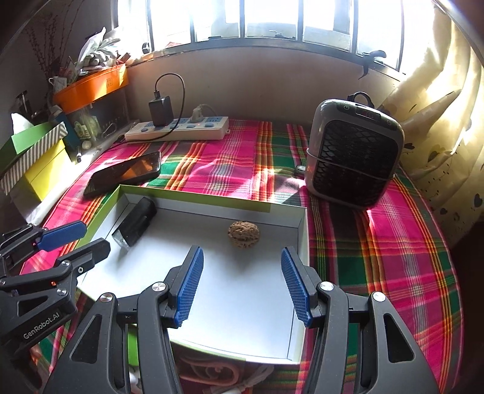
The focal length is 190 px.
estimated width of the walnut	3.1cm.
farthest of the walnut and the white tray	The white tray.
